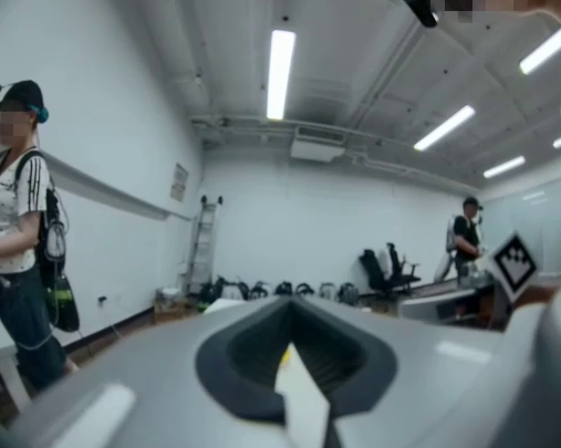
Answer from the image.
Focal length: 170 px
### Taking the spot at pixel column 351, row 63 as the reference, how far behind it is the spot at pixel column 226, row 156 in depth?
Approx. 161 cm

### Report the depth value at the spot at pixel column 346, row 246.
Approx. 318 cm

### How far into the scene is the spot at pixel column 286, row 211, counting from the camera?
Approx. 315 cm

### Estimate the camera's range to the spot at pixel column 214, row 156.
Approx. 315 cm

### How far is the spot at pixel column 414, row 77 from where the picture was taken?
Approx. 162 cm

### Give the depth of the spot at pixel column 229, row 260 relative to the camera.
Approx. 291 cm

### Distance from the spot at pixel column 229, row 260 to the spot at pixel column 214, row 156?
Approx. 209 cm

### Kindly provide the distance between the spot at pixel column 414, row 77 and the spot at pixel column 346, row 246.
Approx. 328 cm

